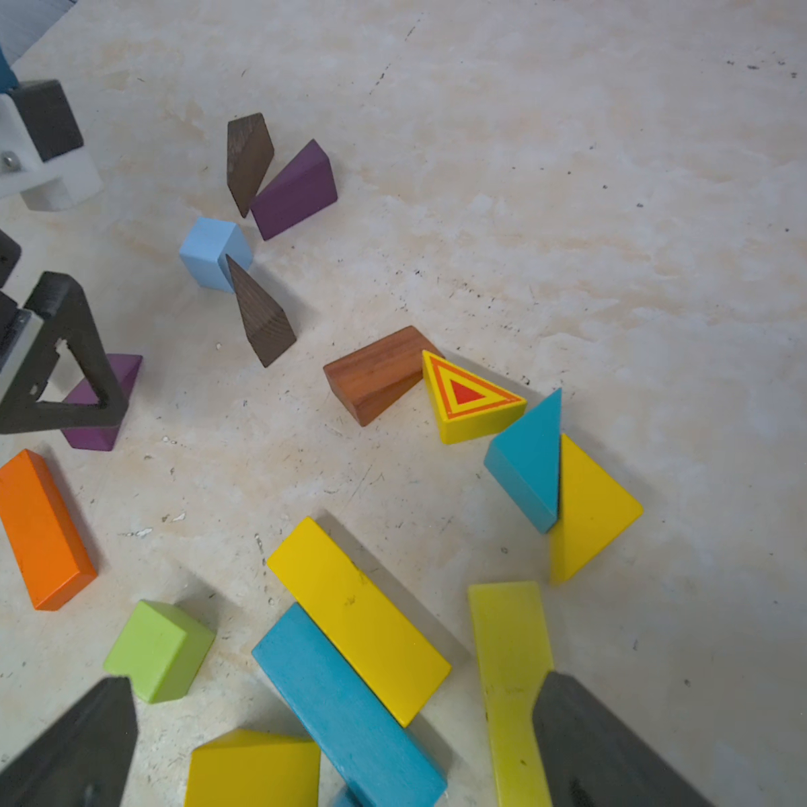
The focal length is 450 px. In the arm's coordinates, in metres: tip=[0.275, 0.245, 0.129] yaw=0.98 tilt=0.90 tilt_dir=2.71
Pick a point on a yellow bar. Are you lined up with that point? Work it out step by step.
Yellow bar: at (355, 619)
Going straight down, the gripper lands at: (391, 668)
Error right in the picture: about -0.014 m
Error up in the picture: about 0.018 m
Picture right, in the arm's axes = (cos(yaw), sin(yaw)) = (cos(0.98), sin(0.98)) = (0.557, 0.830)
Picture up, in the arm's axes = (-sin(yaw), cos(yaw)) = (-0.830, 0.557)
Move = error right * picture right + error up * picture up = -0.014 * (0.557, 0.830) + 0.018 * (-0.830, 0.557) = (-0.023, -0.002) m
Target = tip + move = (0.275, 0.245) + (-0.023, -0.002) = (0.252, 0.243) m
Length of the move = sqrt((-0.023)^2 + (-0.002)^2) = 0.023 m
Lined up (within 0.02 m)? 0.023 >= 0.02, so no
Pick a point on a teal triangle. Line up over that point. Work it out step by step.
Teal triangle: at (530, 461)
Going straight down, the gripper lands at: (391, 668)
Error right in the picture: about 0.064 m
Error up in the picture: about 0.075 m
Picture right, in the arm's axes = (cos(yaw), sin(yaw)) = (cos(0.98), sin(0.98)) = (0.557, 0.830)
Picture up, in the arm's axes = (-sin(yaw), cos(yaw)) = (-0.830, 0.557)
Move = error right * picture right + error up * picture up = 0.064 * (0.557, 0.830) + 0.075 * (-0.830, 0.557) = (-0.027, 0.095) m
Target = tip + move = (0.275, 0.245) + (-0.027, 0.095) = (0.248, 0.340) m
Length of the move = sqrt((-0.027)^2 + 0.095^2) = 0.099 m
Lined up already (within 0.02 m)? 0.099 >= 0.02, so no
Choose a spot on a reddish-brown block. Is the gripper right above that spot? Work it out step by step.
Reddish-brown block: at (376, 374)
Going straight down, the gripper lands at: (391, 668)
Error right in the picture: about -0.001 m
Error up in the picture: about 0.127 m
Picture right, in the arm's axes = (cos(yaw), sin(yaw)) = (cos(0.98), sin(0.98)) = (0.557, 0.830)
Picture up, in the arm's axes = (-sin(yaw), cos(yaw)) = (-0.830, 0.557)
Move = error right * picture right + error up * picture up = -0.001 * (0.557, 0.830) + 0.127 * (-0.830, 0.557) = (-0.106, 0.070) m
Target = tip + move = (0.275, 0.245) + (-0.106, 0.070) = (0.169, 0.315) m
Length of the move = sqrt((-0.106)^2 + 0.070^2) = 0.127 m
Lined up (within 0.02 m)? 0.127 >= 0.02, so no
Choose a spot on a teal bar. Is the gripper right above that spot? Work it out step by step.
Teal bar: at (345, 705)
Going straight down, the gripper lands at: (391, 668)
Error right in the picture: about -0.019 m
Error up in the picture: about -0.013 m
Picture right, in the arm's axes = (cos(yaw), sin(yaw)) = (cos(0.98), sin(0.98)) = (0.557, 0.830)
Picture up, in the arm's axes = (-sin(yaw), cos(yaw)) = (-0.830, 0.557)
Move = error right * picture right + error up * picture up = -0.019 * (0.557, 0.830) + (-0.013) * (-0.830, 0.557) = (0.000, -0.023) m
Target = tip + move = (0.275, 0.245) + (0.000, -0.023) = (0.275, 0.222) m
Length of the move = sqrt(0.000^2 + (-0.023)^2) = 0.023 m
Lined up (within 0.02 m)? 0.023 >= 0.02, so no
